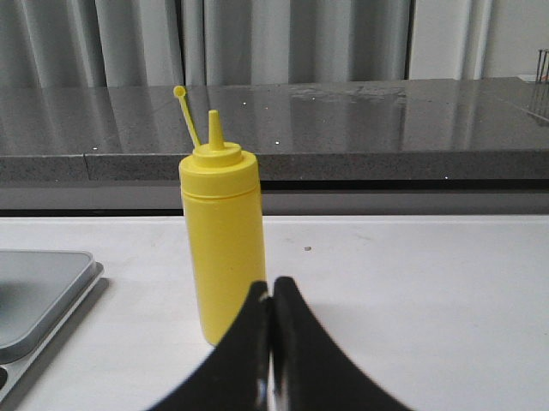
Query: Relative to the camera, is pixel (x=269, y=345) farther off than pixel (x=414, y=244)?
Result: no
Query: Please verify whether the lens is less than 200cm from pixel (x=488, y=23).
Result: yes
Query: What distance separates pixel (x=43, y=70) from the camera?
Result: 117.2cm
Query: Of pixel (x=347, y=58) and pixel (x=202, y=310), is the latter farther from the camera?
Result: no
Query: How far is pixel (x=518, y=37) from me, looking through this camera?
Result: 105.0cm
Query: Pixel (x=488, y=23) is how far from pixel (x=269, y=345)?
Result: 116.2cm
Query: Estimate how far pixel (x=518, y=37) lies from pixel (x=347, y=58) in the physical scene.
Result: 41.5cm
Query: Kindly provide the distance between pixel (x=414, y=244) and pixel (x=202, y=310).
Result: 28.5cm
